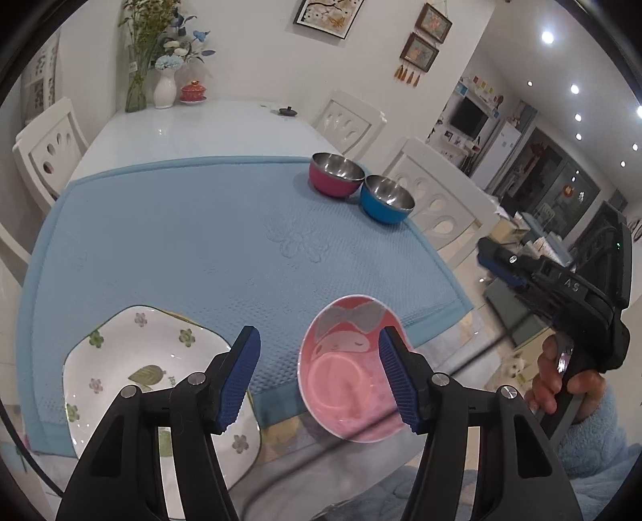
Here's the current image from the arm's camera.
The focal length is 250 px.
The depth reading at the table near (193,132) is 55.8 centimeters.
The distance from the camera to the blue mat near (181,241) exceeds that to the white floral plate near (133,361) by 13.5 centimeters.
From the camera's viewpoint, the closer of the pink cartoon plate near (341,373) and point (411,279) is the pink cartoon plate near (341,373).
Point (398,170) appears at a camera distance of 65.9 centimeters.
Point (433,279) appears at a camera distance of 43.5 centimeters.
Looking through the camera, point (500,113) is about 329.5 centimeters away.
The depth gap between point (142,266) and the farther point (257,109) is 56.7 centimeters.
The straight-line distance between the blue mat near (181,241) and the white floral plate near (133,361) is 18.7 centimeters.
